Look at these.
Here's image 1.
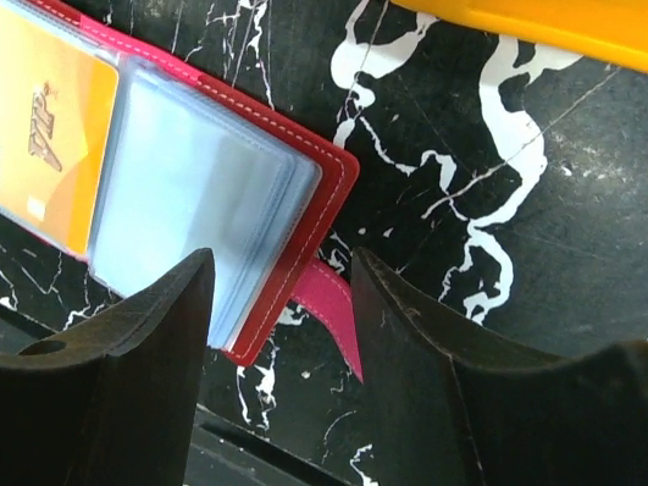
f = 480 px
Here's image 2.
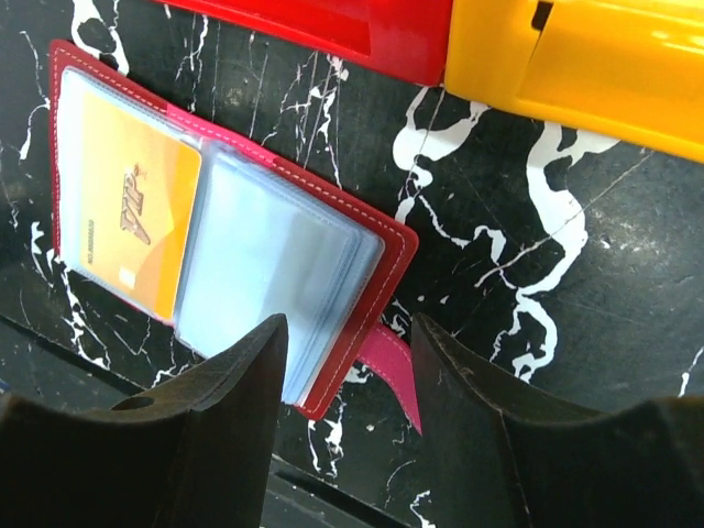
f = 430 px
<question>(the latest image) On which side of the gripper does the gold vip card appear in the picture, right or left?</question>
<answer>left</answer>
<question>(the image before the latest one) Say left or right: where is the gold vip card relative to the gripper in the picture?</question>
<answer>left</answer>
